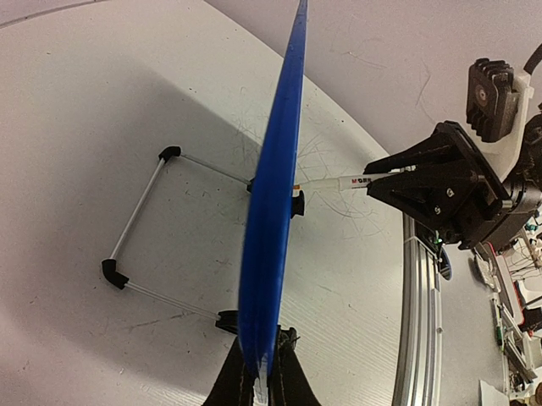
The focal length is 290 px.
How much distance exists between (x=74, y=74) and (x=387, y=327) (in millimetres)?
518

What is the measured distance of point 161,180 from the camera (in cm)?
27.3

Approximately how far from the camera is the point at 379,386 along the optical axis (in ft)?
0.916

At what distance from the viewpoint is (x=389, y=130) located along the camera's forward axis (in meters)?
0.687

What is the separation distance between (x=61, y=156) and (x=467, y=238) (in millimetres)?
360

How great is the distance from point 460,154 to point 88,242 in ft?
0.999

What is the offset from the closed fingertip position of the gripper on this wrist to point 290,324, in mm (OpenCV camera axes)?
(26, 74, 174)

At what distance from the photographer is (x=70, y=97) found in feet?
0.839

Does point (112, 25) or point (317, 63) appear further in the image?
point (317, 63)

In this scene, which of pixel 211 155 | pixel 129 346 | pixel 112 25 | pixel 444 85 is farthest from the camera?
pixel 444 85

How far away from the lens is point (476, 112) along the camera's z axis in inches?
6.35

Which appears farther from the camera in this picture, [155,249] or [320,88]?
[320,88]

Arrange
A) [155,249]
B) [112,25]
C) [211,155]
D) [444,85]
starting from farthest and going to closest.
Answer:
1. [444,85]
2. [112,25]
3. [211,155]
4. [155,249]

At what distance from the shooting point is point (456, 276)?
0.548m

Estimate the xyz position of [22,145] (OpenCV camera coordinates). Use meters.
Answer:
(-0.223, -0.048, 0.199)

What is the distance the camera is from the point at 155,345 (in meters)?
0.189

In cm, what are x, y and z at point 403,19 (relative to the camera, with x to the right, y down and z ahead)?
(31.4, -40.2, 51.0)

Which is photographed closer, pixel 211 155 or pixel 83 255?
pixel 83 255

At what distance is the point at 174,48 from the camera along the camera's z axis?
410 mm

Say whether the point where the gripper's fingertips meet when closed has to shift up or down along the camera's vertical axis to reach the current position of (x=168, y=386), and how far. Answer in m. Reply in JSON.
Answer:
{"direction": "down", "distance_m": 0.089}

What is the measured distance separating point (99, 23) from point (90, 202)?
32.6 cm

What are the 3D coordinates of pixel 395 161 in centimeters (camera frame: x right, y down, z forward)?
(10.1, -2.8, 20.6)

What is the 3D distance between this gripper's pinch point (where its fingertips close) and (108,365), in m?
0.146

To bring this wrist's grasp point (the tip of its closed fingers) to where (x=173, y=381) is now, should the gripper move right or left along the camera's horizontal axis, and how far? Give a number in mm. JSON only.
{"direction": "left", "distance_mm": 69}

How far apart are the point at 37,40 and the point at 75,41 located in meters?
0.057

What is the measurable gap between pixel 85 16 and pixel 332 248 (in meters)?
0.516

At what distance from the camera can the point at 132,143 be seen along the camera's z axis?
276 mm
